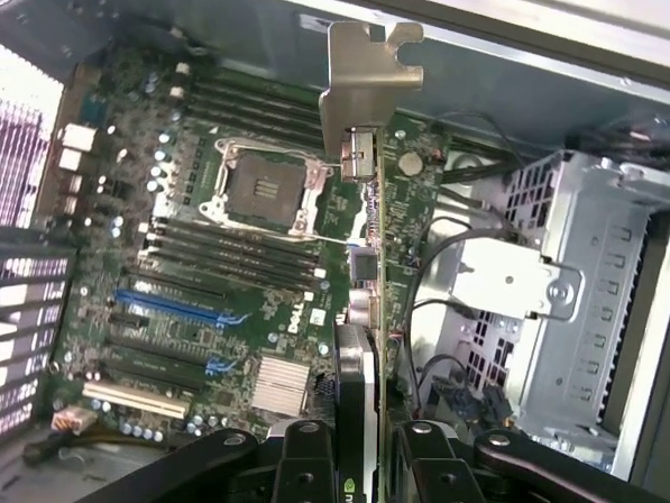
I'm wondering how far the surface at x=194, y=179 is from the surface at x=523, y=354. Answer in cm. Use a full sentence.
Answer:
Taking depth into account, the surface at x=523, y=354 and the surface at x=194, y=179 are 29.2 cm apart.
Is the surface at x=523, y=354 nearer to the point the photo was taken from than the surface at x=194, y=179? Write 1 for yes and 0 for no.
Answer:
1
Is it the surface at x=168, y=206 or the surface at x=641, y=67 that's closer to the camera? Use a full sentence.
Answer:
Between the surface at x=168, y=206 and the surface at x=641, y=67, the one more in the foreground is the surface at x=641, y=67.
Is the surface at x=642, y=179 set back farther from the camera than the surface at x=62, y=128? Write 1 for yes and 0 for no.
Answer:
0
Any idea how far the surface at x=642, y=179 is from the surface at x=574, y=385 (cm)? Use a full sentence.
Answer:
Between the surface at x=642, y=179 and the surface at x=574, y=385, the distance is 14.5 cm.
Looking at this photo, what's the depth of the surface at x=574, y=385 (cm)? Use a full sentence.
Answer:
In camera coordinates, the surface at x=574, y=385 has a depth of 30.0 cm.
